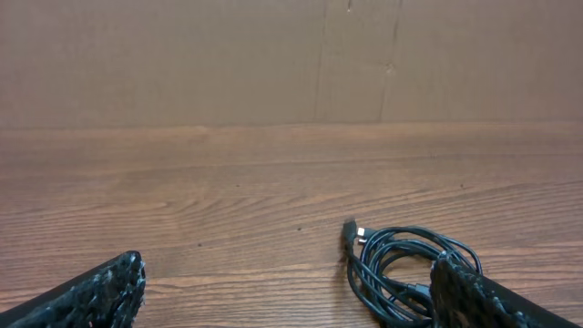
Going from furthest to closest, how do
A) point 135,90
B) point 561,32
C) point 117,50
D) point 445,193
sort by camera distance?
point 561,32, point 135,90, point 117,50, point 445,193

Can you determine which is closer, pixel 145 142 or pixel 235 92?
pixel 145 142

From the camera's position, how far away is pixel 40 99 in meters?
0.541

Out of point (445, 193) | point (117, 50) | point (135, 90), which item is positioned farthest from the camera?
point (135, 90)

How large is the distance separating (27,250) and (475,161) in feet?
2.101

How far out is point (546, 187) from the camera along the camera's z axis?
17.81 inches

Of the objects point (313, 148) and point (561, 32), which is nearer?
point (313, 148)

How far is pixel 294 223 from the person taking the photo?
1.179 ft

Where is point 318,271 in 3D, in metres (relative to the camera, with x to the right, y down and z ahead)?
(0.026, 0.109, 0.300)

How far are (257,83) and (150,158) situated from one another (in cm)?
24.3

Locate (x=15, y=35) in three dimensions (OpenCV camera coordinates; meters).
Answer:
(-0.461, -0.214, 0.490)

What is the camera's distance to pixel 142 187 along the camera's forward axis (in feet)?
1.358

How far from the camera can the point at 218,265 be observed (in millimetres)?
301

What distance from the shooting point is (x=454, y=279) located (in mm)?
83

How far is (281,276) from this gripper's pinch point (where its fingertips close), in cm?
21.2

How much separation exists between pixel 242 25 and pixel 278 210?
350 millimetres

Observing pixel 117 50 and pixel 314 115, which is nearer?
pixel 117 50

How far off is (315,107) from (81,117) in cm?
46.0

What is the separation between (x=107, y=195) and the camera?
394 mm

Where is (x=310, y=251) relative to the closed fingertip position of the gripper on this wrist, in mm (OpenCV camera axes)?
(20, 62, 227)

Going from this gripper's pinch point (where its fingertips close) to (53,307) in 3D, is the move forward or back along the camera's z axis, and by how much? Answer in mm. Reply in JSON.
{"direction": "back", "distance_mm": 33}

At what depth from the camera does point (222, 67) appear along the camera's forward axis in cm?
56.0

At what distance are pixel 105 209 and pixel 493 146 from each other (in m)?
0.664

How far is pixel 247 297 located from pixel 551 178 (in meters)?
0.514

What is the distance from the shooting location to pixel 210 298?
26.9cm

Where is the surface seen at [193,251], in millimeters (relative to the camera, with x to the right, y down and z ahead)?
(-106, 93, 315)

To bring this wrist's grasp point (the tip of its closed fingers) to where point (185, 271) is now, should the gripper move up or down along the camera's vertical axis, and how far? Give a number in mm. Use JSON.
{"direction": "down", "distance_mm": 73}
